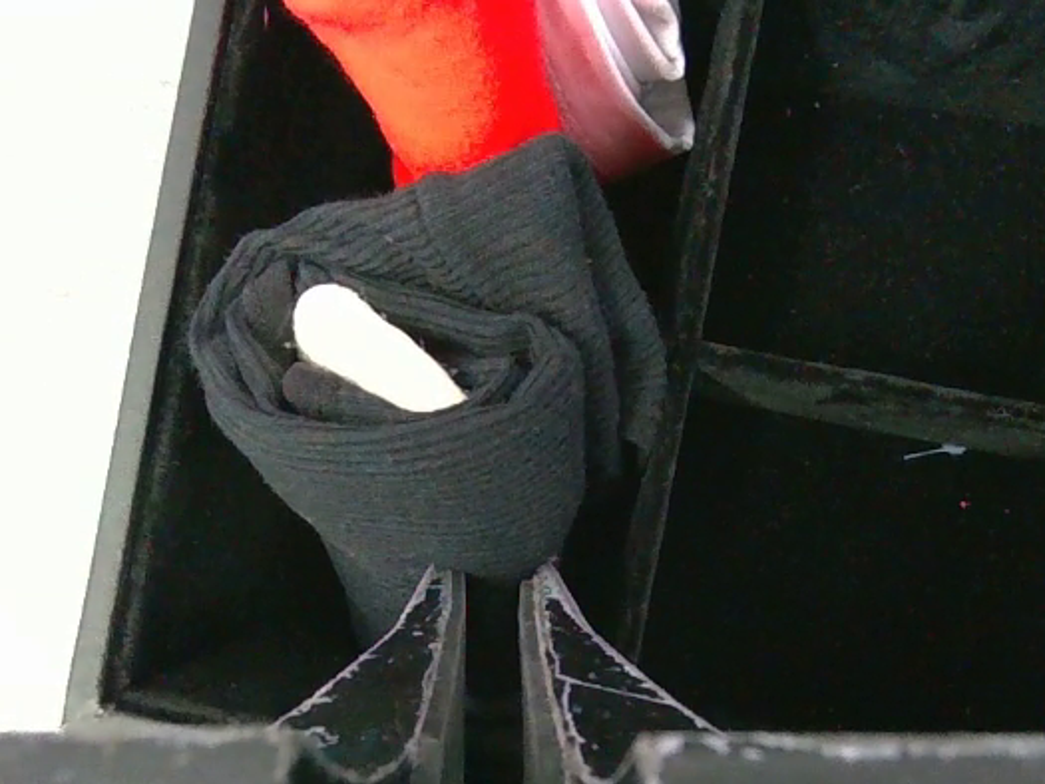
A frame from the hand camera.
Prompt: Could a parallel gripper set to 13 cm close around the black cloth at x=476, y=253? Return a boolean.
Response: True

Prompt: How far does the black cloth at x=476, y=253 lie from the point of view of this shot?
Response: Approx. 128 mm

